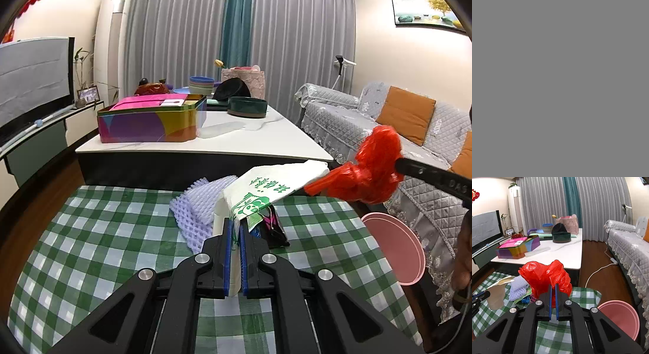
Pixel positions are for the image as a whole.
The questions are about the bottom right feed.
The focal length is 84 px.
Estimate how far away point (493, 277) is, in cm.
48.8
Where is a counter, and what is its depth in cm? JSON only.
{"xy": [564, 253], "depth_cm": 42.5}
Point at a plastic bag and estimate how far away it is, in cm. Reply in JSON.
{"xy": [547, 277], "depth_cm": 12.4}
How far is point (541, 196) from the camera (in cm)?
162.1
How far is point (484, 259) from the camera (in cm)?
106.9
